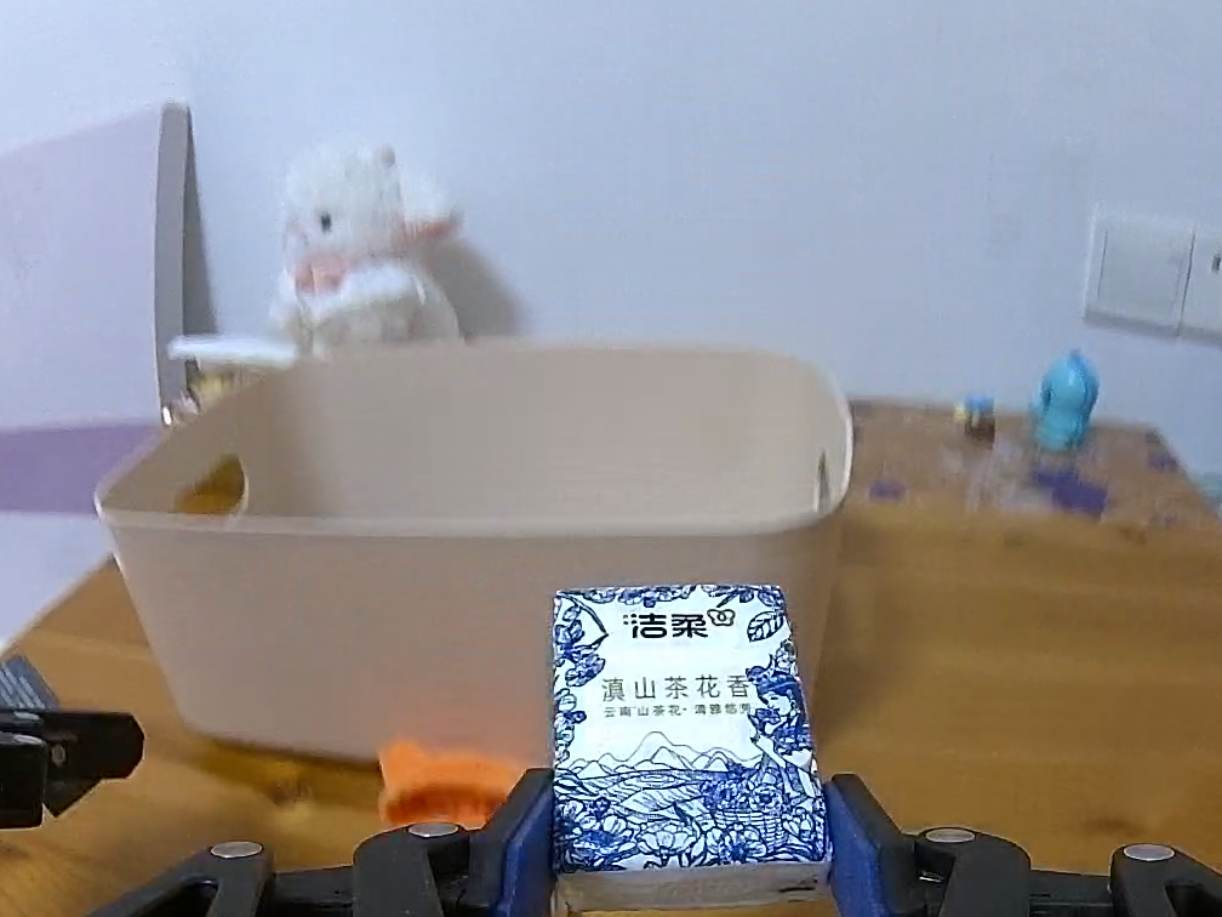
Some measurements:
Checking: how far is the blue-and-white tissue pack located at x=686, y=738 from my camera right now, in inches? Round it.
6 in
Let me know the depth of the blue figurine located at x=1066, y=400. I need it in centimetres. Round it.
64 cm
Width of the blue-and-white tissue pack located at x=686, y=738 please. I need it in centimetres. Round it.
4 cm
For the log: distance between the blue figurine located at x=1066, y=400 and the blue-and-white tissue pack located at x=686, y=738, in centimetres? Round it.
59 cm
